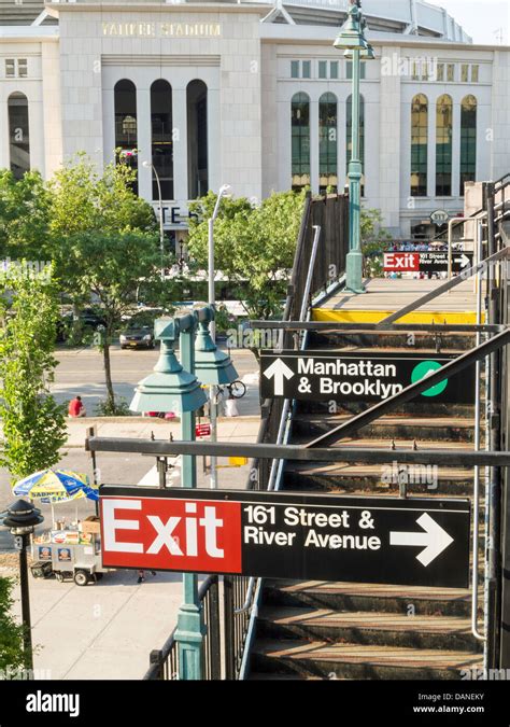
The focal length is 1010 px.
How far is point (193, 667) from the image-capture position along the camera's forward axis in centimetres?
652

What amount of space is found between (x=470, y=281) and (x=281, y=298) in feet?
58.9

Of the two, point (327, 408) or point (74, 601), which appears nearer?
point (327, 408)

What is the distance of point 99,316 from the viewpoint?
3453cm

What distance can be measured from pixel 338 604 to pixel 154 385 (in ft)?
10.7

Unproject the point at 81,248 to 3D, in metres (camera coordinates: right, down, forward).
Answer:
(-5.84, -3.87, 33.91)

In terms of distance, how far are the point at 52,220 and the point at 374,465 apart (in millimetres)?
44002

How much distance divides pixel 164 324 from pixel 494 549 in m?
2.68

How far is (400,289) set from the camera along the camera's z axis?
49.1ft

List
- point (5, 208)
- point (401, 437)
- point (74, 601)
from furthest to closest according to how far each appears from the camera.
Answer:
point (5, 208)
point (74, 601)
point (401, 437)

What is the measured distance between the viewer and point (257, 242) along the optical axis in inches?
1308

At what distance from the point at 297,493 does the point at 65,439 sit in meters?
16.4

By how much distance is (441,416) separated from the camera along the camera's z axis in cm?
1019

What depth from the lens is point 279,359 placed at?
7016 mm

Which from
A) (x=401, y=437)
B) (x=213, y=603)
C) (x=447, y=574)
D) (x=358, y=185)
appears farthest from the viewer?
(x=358, y=185)

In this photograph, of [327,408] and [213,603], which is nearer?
[213,603]

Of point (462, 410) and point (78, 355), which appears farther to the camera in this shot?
point (78, 355)

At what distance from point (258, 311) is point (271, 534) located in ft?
90.1

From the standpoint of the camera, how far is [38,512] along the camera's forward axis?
42.1 ft

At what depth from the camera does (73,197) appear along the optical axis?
53.9 metres

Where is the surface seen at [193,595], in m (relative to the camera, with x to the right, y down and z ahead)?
(-0.40, 1.48, 6.46)

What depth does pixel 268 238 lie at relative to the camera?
33062mm

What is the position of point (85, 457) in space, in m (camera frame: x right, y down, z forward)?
(-4.82, 2.66, 28.70)
